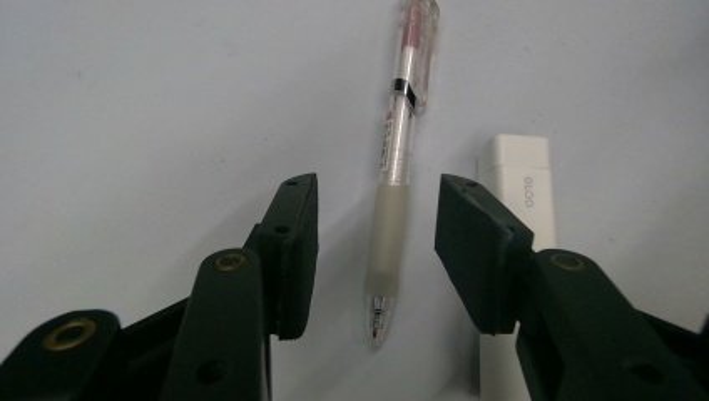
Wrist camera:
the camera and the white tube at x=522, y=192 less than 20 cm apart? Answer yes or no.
yes
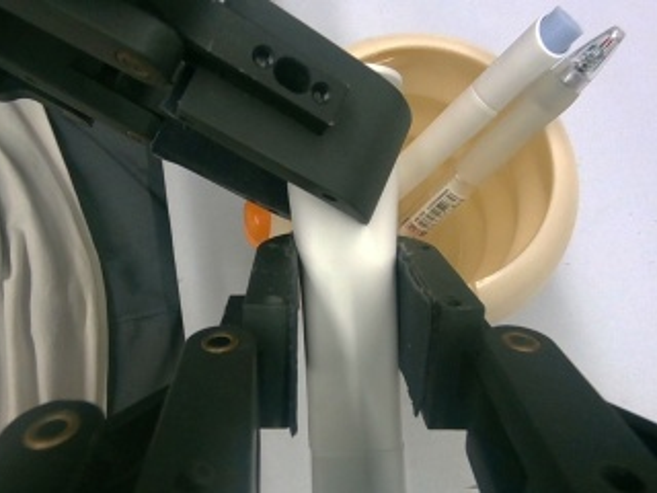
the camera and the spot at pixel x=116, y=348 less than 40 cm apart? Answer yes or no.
yes
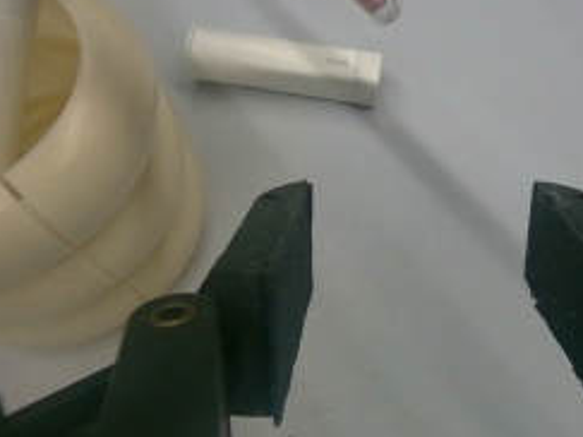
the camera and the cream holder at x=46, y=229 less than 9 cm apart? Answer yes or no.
no
